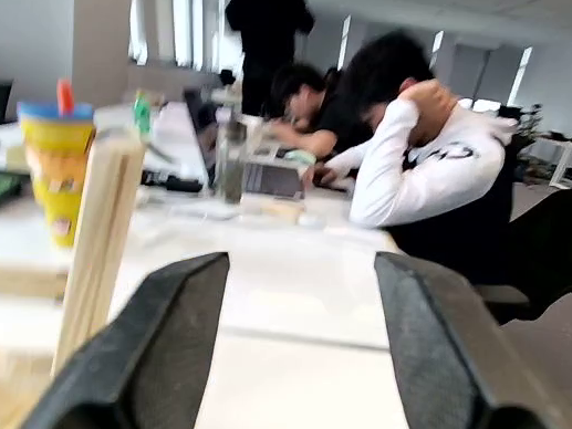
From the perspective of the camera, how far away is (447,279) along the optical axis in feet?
0.227

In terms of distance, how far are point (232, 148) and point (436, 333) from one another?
0.684m

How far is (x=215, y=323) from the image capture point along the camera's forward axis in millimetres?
88

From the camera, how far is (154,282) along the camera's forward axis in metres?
0.070

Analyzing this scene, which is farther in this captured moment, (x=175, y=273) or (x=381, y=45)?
(x=381, y=45)

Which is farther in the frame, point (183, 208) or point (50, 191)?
point (183, 208)

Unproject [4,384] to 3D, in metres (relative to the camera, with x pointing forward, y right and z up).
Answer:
(0.285, -0.246, -0.149)

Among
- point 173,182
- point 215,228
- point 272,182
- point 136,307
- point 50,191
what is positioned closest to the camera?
point 136,307

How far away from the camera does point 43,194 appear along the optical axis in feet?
1.518

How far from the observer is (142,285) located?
6.9cm

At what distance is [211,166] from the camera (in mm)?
805

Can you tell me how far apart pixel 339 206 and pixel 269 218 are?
0.775 ft

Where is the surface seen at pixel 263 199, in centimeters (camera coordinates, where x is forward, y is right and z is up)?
(83.3, -5.4, 3.6)

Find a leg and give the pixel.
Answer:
(99, 246)

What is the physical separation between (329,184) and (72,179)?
70.2 centimetres

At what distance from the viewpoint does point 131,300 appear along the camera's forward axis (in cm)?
6.5

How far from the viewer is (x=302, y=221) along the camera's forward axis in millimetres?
715

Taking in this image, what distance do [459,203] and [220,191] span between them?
0.512 metres
